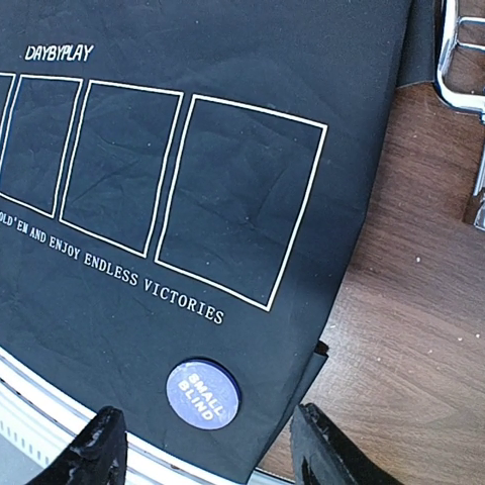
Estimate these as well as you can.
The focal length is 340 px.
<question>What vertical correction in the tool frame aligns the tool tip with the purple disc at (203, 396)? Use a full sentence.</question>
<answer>The up/down offset of the purple disc at (203, 396) from the tool axis, in the gripper's frame, is 8 centimeters down.</answer>
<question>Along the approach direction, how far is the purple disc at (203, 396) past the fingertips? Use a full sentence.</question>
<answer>The purple disc at (203, 396) lies ahead of the gripper tips, along the gripper axis, by 8 centimeters.</answer>
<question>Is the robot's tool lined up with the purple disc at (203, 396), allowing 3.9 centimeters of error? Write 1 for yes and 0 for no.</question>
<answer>0</answer>
